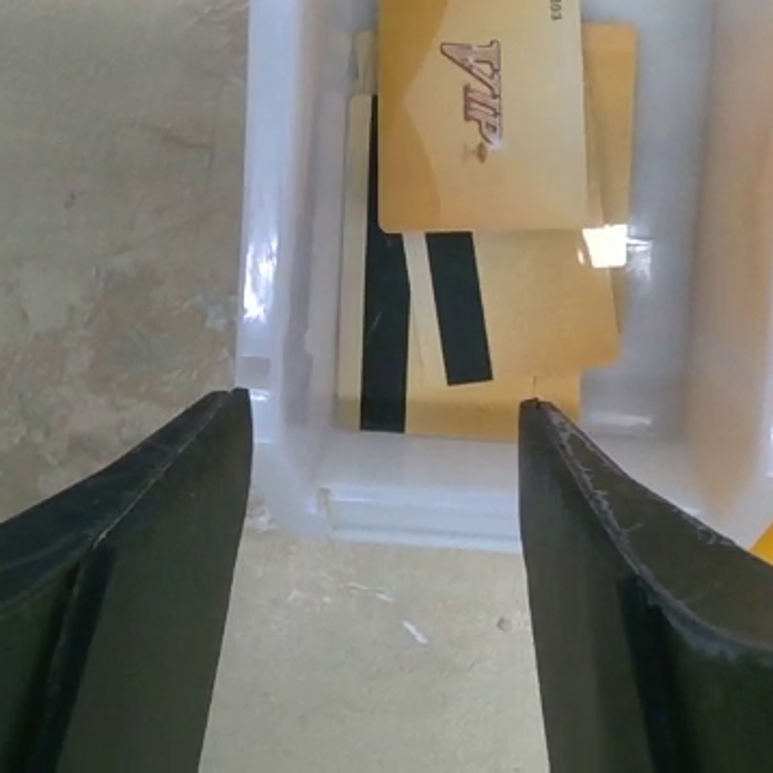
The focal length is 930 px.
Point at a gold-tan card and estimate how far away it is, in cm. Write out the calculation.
Pixel: (482, 113)
Edge pixels: (380, 83), (581, 70)
Apparent span = √((581 − 380)² + (83 − 70)²) = 201 px
True span ≈ 5.3 cm
Distance from the camera = focal length × true span ÷ apparent span = 930 × 5.3 ÷ 201 = 24.5 cm
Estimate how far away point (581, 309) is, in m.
0.254
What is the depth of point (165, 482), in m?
0.101
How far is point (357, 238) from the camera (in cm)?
25.4
